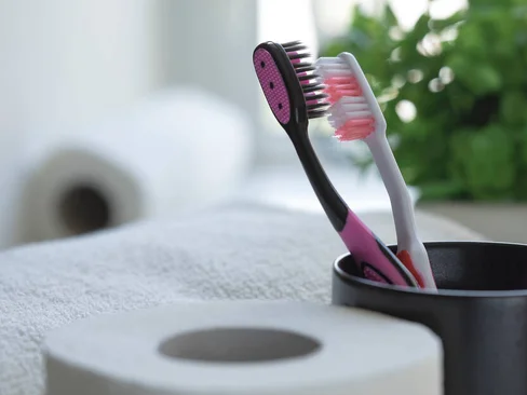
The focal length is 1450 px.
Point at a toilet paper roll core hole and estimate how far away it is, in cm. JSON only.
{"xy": [239, 344], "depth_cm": 39.9}
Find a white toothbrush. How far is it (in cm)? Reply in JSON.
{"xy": [374, 133], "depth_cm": 43.4}
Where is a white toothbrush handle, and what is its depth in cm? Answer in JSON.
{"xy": [400, 205], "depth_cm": 44.4}
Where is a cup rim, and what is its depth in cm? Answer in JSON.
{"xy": [467, 291], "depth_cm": 40.8}
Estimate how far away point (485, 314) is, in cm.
39.3
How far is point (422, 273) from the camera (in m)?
0.442
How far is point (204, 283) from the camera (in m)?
0.567
